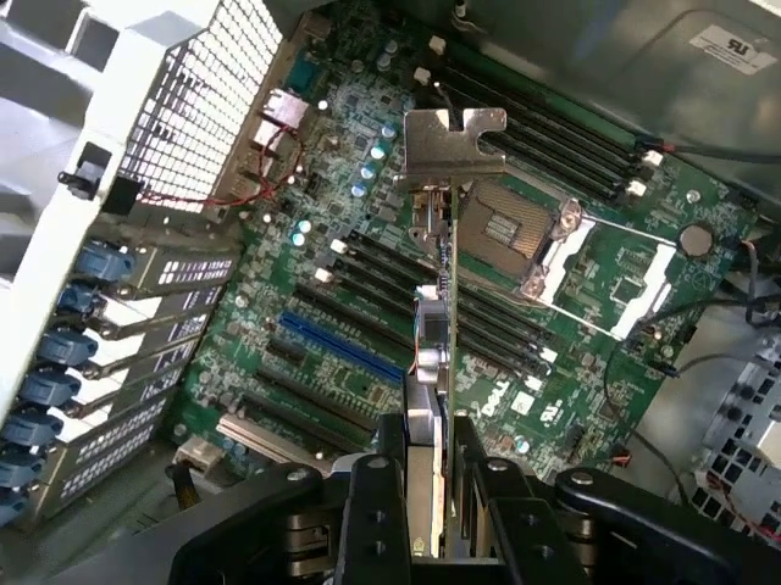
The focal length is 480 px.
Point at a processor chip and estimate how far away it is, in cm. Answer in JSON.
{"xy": [503, 228], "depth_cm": 30.6}
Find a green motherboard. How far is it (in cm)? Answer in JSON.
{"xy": [305, 354], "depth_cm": 32.0}
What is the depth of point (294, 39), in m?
0.28
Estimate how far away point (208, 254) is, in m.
0.26
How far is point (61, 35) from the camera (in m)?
0.32
